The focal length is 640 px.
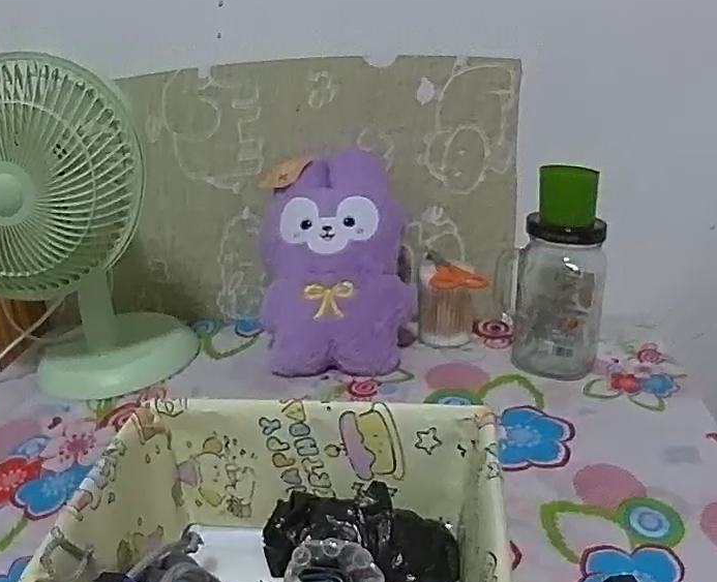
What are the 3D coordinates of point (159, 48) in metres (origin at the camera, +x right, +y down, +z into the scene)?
(-0.208, -0.267, 0.626)

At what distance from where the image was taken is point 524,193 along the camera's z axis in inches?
25.65

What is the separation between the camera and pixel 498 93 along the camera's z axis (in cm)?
62.0

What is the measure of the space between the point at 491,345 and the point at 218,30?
1.408 feet

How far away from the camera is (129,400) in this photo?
553mm

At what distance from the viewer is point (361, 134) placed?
64.6 centimetres

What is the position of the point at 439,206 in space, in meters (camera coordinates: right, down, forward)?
(0.084, -0.090, 0.665)

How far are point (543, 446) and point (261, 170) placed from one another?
40.3 cm

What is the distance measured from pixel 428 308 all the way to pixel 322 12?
319 mm

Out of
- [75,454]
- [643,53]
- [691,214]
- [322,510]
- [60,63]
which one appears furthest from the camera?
[691,214]

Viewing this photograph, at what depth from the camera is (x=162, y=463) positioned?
342 millimetres

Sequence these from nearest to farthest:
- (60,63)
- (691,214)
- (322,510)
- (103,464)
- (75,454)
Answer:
(103,464) → (322,510) → (60,63) → (75,454) → (691,214)

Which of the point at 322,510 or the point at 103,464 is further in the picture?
the point at 322,510

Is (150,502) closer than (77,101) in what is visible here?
Yes

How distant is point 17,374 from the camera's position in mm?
616

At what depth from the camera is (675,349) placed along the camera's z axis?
2.263 ft

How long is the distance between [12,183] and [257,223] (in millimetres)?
293

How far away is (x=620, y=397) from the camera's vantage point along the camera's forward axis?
521mm

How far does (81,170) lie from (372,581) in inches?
15.23

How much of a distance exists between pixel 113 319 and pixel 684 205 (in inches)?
24.26

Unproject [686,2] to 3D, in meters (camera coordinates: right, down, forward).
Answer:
(0.336, -0.321, 0.561)

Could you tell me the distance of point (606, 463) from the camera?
0.431 m
